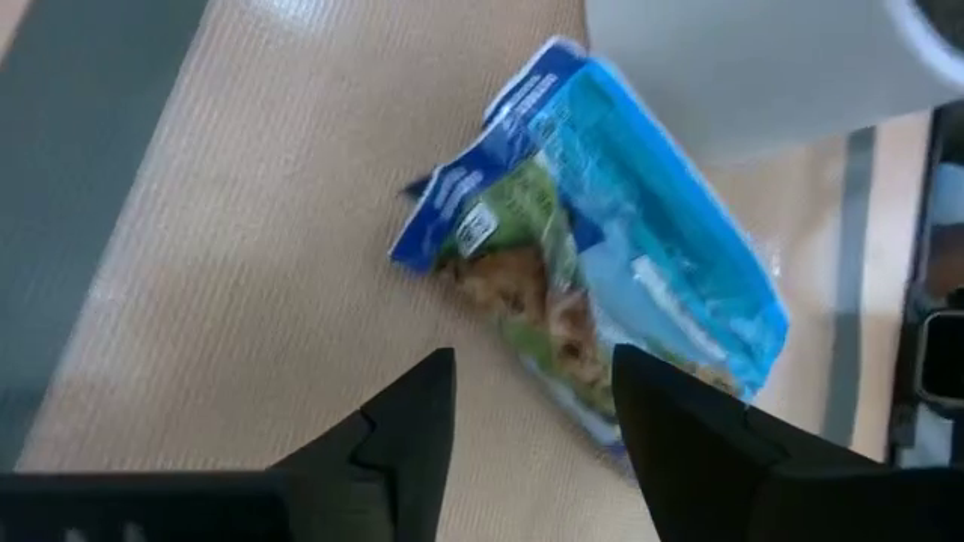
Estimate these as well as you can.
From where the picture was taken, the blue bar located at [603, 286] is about 130 millimetres away.
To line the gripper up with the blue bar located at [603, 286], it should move 21 millimetres to the right and 8 millimetres up.
